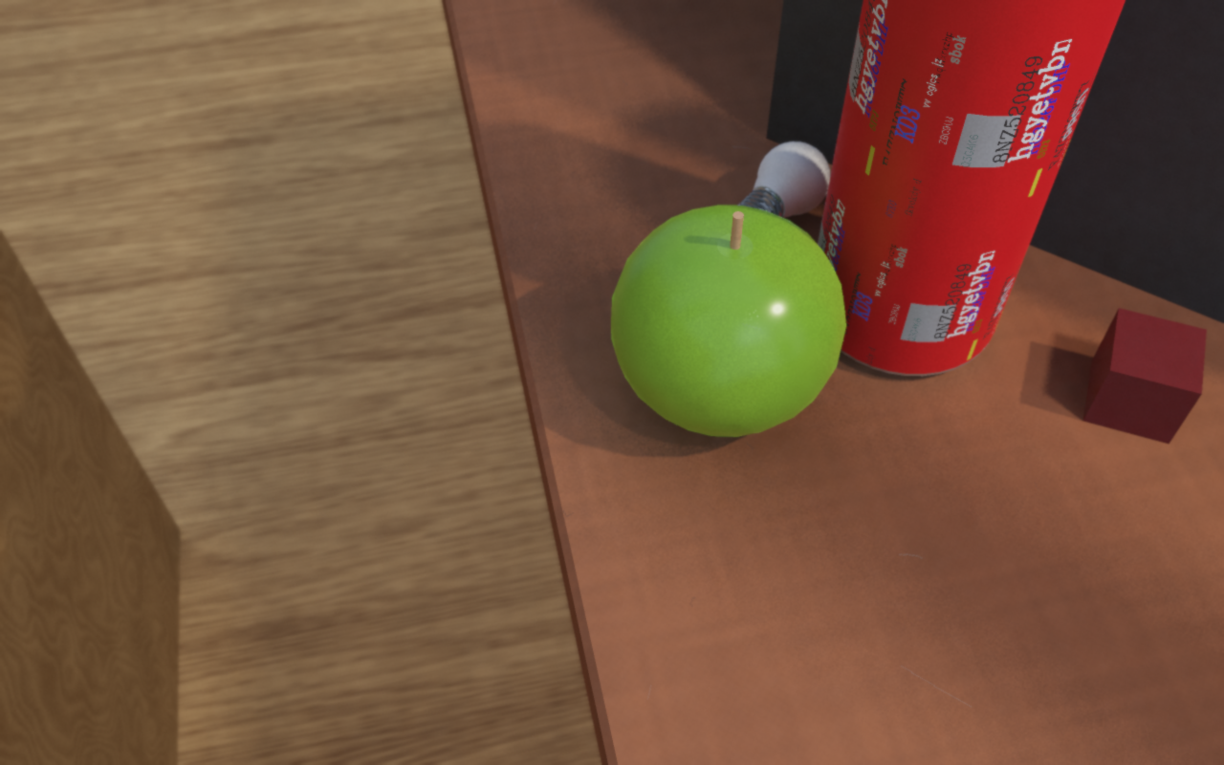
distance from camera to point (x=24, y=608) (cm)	76.2
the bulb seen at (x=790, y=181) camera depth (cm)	34.6
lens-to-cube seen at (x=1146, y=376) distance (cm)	29.6
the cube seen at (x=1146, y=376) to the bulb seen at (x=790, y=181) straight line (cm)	11.2
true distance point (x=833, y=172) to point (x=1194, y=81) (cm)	9.1
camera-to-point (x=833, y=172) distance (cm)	29.8
